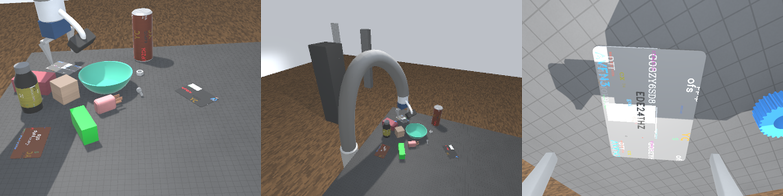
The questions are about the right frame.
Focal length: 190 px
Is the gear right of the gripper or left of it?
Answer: right
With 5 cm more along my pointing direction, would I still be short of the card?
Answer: no
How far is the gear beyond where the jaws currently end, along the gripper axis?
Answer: 1.2 cm
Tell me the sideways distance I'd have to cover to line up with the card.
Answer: 0.8 cm right
